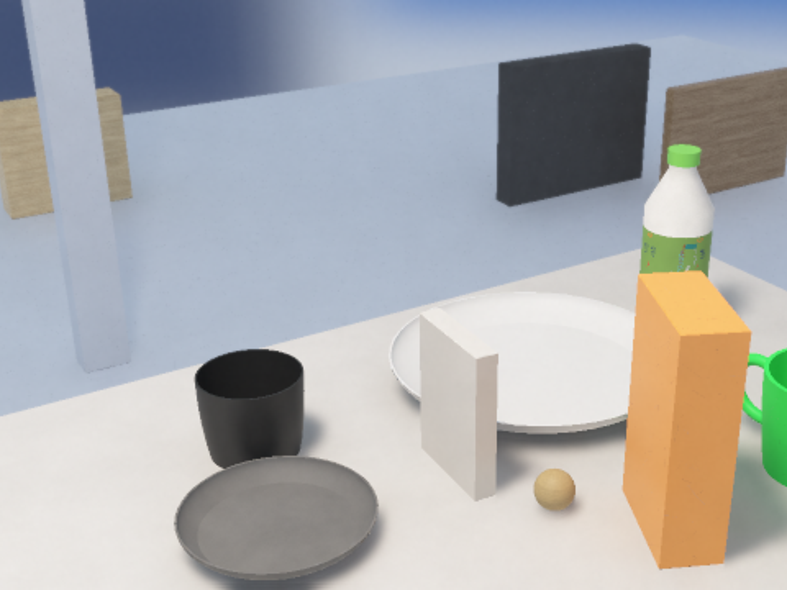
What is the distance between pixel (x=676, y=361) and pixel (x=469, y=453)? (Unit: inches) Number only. 7.8
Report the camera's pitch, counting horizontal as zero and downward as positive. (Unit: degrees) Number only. 24
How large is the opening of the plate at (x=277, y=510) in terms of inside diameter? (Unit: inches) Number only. 5.5
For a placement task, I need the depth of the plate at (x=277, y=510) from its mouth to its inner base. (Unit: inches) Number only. 0.6
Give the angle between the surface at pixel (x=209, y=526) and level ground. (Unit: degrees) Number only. 1
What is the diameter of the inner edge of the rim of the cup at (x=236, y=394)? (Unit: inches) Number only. 3.2
